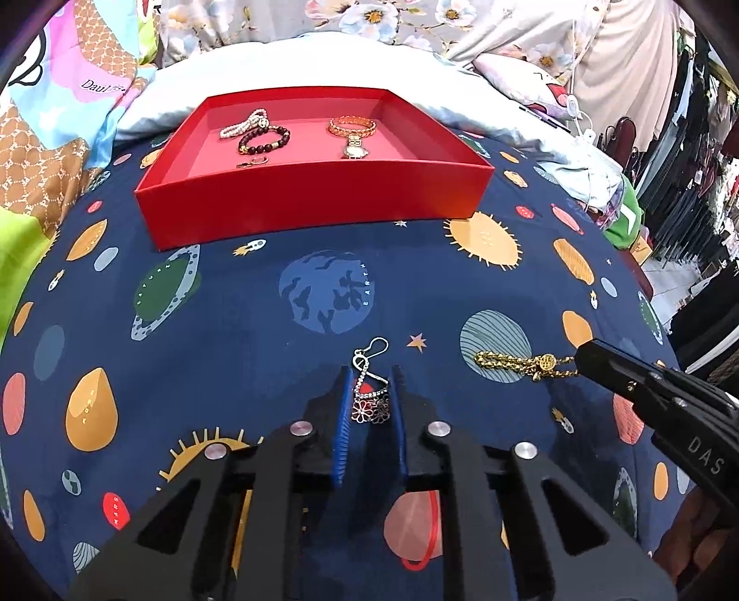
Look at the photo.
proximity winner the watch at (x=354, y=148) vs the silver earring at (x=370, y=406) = the silver earring
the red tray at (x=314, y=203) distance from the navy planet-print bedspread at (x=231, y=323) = 3.4 in
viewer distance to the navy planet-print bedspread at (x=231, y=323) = 5.3 in
